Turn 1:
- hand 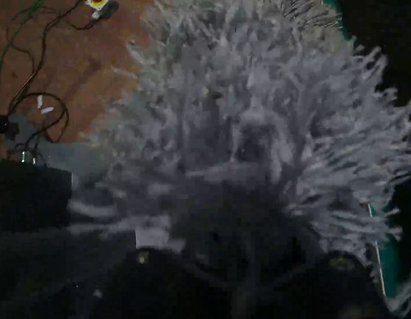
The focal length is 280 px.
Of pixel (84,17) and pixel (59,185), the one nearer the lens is pixel (59,185).
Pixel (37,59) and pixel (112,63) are 0.291 m apart.
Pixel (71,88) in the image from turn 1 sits 0.897 m from the camera.
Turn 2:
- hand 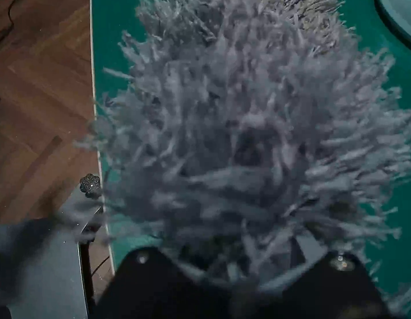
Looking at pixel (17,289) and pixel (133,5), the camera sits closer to pixel (133,5).
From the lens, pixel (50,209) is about 0.902 m away.
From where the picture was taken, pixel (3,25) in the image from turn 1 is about 1.000 m away.
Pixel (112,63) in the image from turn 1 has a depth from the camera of 0.890 m.
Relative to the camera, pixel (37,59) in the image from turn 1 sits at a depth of 0.939 m.
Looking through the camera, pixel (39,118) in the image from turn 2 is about 1.007 m away.
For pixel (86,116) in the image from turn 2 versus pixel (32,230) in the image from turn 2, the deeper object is pixel (86,116) in the image from turn 2.
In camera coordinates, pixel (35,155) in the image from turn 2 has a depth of 0.957 m.
